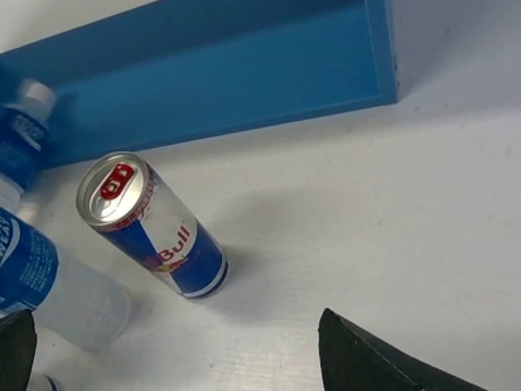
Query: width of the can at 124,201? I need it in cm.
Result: 4.9
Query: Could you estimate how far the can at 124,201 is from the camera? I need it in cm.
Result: 29.4
